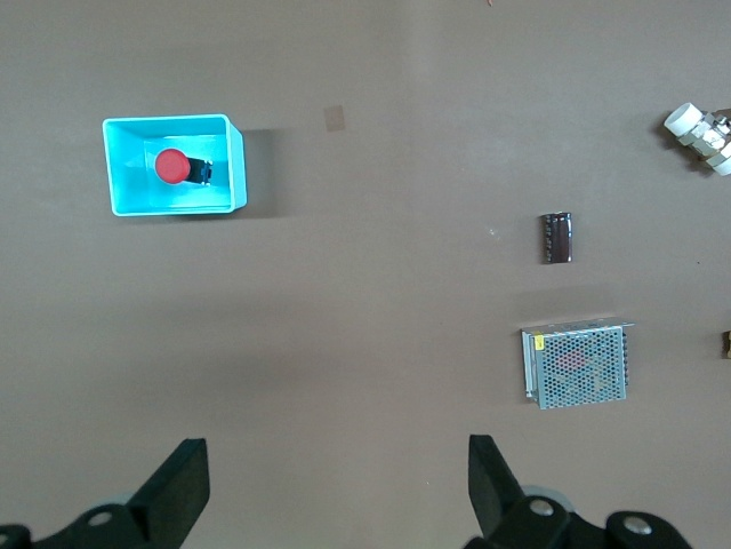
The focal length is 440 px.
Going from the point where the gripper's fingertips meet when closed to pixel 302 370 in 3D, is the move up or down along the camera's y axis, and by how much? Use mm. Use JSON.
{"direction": "down", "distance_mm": 62}

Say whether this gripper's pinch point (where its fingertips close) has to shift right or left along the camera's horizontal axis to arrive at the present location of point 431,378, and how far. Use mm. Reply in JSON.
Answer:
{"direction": "right", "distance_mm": 95}

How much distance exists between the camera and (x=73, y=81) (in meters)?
0.557

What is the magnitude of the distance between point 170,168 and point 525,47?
1.455 ft

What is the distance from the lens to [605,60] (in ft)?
1.753

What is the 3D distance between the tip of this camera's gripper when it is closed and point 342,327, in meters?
0.433

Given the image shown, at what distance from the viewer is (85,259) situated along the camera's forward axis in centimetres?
59.2

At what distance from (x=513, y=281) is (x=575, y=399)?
0.559 feet

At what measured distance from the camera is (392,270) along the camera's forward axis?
0.582 metres

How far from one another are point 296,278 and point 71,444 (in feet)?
1.357

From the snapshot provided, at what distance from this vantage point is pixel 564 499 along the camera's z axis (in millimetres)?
623

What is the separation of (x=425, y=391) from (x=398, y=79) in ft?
1.336

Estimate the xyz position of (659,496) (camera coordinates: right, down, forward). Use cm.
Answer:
(41.0, 30.7, 62.0)

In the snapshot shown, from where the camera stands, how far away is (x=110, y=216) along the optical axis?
583 millimetres

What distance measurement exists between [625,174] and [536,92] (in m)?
0.154

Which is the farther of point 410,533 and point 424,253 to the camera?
point 410,533

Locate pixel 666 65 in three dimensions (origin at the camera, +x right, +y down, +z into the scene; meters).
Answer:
(0.361, -0.259, 0.533)

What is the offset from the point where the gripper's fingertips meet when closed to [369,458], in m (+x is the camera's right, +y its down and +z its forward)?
(0.011, 0.190, 0.460)

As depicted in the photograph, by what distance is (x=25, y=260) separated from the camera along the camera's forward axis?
594 millimetres

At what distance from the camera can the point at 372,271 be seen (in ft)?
1.914

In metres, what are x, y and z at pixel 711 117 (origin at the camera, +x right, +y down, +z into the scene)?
(0.402, -0.190, 0.516)

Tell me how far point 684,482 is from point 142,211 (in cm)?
80.7

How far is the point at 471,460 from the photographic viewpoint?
0.143 meters

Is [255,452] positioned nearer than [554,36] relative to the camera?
No
